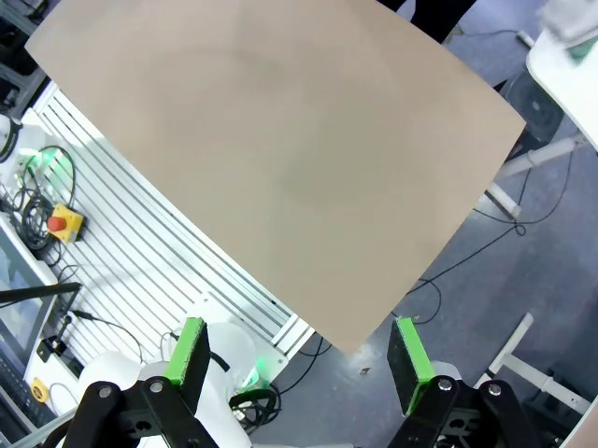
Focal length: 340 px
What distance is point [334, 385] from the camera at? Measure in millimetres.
1489
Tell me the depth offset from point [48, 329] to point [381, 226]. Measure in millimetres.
-157
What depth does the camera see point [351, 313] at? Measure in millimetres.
576
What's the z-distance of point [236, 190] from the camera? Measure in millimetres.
593
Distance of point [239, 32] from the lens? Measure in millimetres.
604
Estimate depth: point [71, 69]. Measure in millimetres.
623
